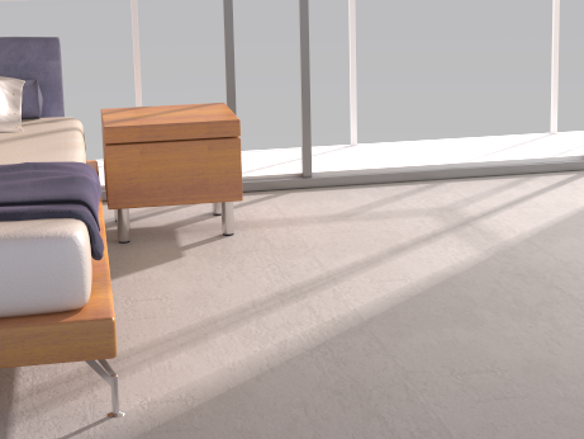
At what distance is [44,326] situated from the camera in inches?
130

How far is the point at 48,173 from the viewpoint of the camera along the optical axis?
12.9 ft

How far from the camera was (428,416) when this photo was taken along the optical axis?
11.1 feet

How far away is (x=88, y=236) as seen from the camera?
3445mm

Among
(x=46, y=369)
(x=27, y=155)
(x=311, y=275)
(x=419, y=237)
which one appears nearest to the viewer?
(x=46, y=369)

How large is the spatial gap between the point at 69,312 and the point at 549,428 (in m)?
1.44

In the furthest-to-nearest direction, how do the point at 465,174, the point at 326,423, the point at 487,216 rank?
the point at 465,174 → the point at 487,216 → the point at 326,423

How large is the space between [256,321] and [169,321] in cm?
33

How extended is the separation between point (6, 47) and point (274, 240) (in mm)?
1600

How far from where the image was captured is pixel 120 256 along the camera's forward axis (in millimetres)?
5056

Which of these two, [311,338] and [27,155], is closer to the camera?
[311,338]

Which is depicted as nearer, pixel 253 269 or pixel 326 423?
pixel 326 423

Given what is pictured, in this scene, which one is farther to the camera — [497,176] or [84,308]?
[497,176]

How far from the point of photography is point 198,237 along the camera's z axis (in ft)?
17.5

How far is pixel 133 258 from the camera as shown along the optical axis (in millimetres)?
5033

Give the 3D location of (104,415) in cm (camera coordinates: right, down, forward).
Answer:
(-56, 59, 342)

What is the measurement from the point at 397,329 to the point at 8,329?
145 cm

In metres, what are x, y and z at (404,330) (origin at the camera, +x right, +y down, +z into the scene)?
(0.40, 0.39, 4.07)

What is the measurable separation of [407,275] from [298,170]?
6.01ft

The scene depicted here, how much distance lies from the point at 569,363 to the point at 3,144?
2455 mm

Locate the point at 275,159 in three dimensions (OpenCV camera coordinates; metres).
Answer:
(-0.10, -0.36, 6.73)

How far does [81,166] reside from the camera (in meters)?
4.15

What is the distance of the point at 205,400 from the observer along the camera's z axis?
3.51m
